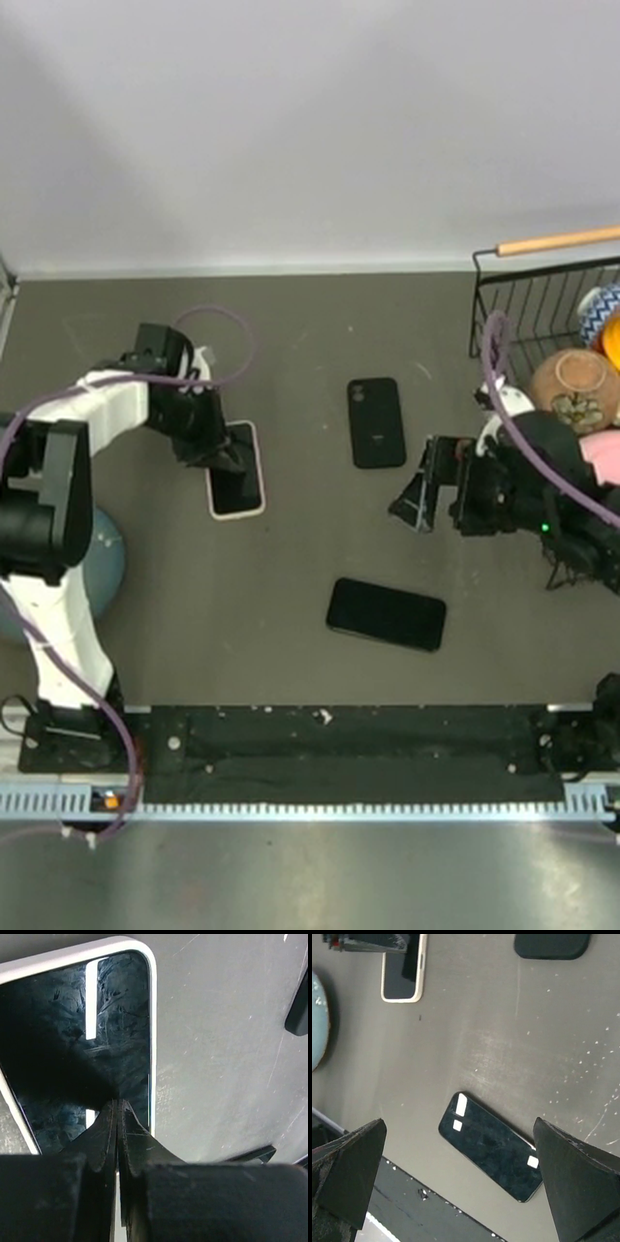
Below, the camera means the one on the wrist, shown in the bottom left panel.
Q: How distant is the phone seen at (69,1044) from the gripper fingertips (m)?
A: approximately 0.05 metres
